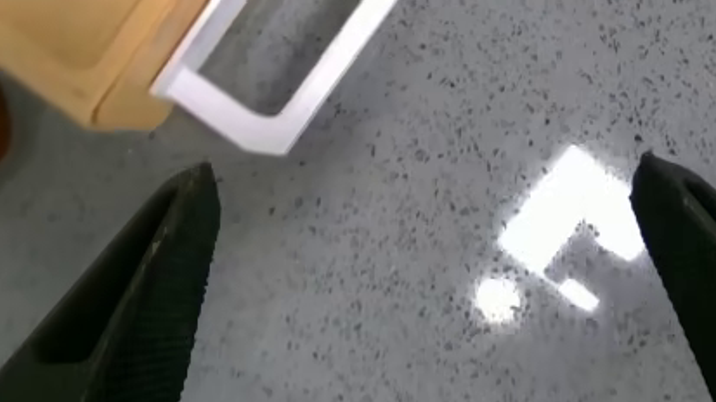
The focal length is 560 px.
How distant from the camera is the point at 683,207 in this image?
9.7 cm

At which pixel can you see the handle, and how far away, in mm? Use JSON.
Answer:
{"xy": [371, 18], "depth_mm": 229}

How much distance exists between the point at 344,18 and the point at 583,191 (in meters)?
0.15

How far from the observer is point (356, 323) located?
11.24 inches

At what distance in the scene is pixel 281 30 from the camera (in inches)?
10.62

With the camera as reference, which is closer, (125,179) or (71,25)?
(71,25)

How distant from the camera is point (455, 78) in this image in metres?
0.27

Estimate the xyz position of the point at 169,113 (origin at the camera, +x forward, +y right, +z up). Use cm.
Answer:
(27.5, -9.1, 4.2)

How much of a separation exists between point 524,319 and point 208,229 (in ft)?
0.70

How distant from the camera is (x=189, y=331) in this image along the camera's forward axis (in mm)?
102

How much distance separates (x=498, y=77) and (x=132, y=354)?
9.14 inches

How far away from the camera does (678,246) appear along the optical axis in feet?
0.33

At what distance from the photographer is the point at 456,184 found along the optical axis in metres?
0.28

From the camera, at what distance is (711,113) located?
0.27 meters

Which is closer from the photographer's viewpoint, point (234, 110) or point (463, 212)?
point (234, 110)

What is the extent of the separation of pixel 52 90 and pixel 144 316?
0.15 metres

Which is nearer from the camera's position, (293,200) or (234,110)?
(234,110)

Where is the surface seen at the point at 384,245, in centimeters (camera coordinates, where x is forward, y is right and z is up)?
(28.1, 1.3, -2.2)
